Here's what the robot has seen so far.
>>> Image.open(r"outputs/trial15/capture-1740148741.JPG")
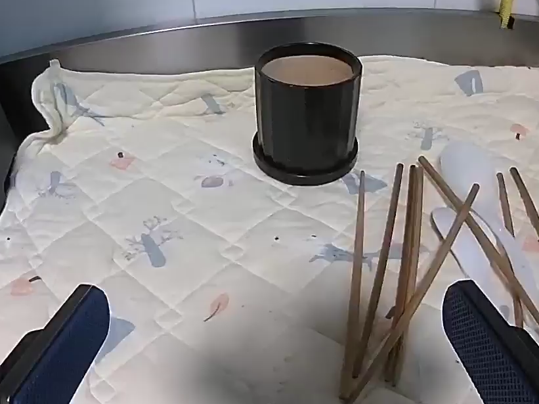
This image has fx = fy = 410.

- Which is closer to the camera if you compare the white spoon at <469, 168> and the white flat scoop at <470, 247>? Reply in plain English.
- Between the white spoon at <469, 168> and the white flat scoop at <470, 247>, the one that comes first in depth is the white flat scoop.
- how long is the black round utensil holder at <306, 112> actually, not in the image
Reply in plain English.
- From one end to the other, the black round utensil holder at <306, 112> is roughly 0.151 metres.
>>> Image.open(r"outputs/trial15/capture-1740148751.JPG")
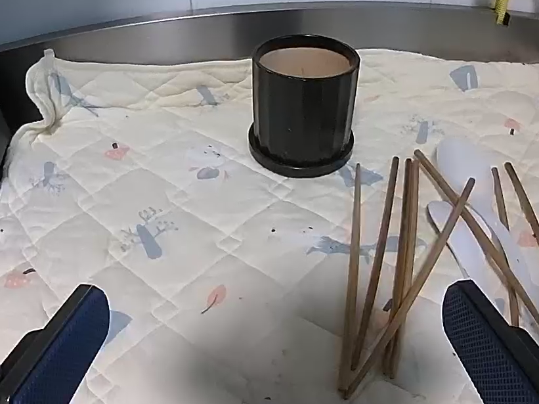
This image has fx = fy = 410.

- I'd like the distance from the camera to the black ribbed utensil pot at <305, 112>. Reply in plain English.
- The black ribbed utensil pot at <305, 112> appears at a camera distance of 0.359 metres.
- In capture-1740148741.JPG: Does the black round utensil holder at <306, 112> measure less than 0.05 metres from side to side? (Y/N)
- N
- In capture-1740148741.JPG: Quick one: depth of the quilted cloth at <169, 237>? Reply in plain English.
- The estimated depth of the quilted cloth at <169, 237> from the camera is 0.353 metres.
